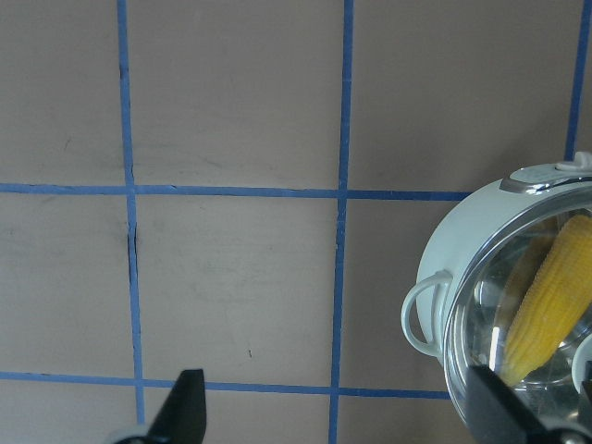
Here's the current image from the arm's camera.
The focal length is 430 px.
Along the direction of approach, how far does the corn at (558, 298) lie ahead of the tips? (in m) Reply in plain English. -> The corn at (558, 298): 0.224 m.
Would you say the corn at (558, 298) is left or right of the gripper? Reply in plain English. -> It's right for the corn at (558, 298).
Measure how far the lid at (519, 321) is from the gripper's fingertips. (in m) Reply in plain English. -> 0.325 m away.
